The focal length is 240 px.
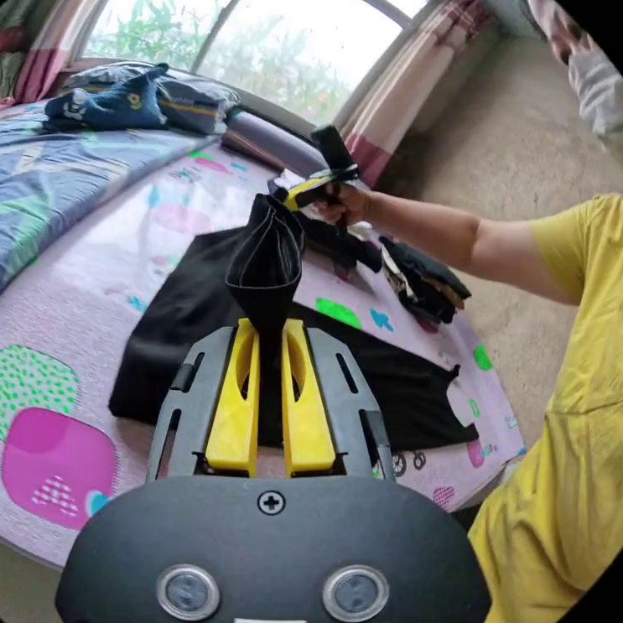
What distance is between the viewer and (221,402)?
0.07 metres

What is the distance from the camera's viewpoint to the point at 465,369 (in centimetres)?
78.3

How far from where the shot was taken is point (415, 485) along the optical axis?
0.33m

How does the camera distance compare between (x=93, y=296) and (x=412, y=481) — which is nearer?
(x=93, y=296)

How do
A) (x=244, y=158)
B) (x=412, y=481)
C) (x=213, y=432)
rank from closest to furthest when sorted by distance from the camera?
(x=213, y=432) → (x=412, y=481) → (x=244, y=158)

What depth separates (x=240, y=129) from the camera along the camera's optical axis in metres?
0.91

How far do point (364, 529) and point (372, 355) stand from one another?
1.430 feet

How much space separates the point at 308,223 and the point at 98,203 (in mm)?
469

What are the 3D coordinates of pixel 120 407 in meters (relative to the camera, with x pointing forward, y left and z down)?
(0.162, 0.175, 0.088)

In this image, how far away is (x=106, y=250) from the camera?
0.26m

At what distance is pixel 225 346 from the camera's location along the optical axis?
0.10m

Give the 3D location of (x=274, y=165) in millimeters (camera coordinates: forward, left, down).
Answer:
(1025, 161, -713)

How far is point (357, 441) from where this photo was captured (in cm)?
6.7

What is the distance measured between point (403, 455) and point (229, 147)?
4.372 feet

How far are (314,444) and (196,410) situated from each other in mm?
40

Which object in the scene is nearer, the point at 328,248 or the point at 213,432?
the point at 213,432

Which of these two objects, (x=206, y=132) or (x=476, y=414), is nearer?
(x=476, y=414)

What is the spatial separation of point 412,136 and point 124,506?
1868 mm

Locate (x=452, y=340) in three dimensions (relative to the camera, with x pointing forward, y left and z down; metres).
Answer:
(0.877, -0.578, 0.109)

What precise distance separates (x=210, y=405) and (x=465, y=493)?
62.3cm

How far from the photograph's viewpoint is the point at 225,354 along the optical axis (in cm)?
9.2

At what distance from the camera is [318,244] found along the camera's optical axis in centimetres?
61.4

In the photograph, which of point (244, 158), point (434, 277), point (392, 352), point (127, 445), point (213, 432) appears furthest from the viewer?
point (244, 158)
